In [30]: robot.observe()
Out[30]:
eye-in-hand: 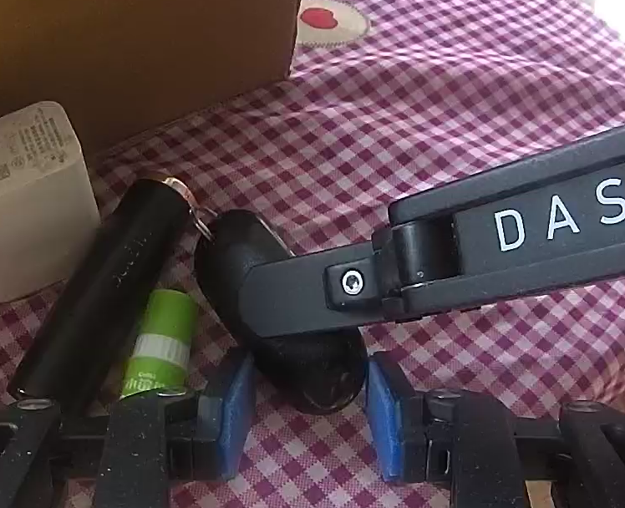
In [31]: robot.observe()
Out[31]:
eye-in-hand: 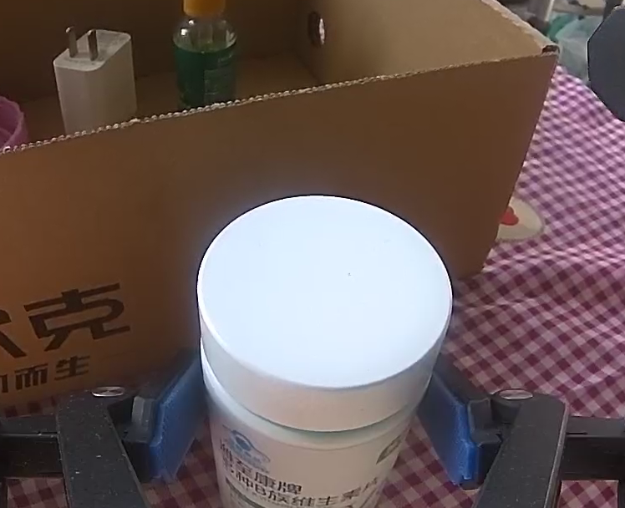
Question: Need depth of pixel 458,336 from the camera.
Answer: 24.2 cm

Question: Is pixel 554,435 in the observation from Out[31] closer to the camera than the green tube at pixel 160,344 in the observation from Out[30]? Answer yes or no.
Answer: Yes

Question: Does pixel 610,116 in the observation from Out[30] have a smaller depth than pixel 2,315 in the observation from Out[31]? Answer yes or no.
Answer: No

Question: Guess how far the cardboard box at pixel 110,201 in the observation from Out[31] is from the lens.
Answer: 15.6 cm

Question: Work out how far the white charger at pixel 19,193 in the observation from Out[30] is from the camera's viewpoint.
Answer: 14.3 cm

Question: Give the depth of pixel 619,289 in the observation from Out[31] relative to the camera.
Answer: 26.0 cm

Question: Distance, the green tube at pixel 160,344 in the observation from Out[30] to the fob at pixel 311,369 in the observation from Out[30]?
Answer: 4.0 cm

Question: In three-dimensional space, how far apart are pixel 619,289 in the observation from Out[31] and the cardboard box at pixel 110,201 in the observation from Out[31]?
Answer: 21.9 cm

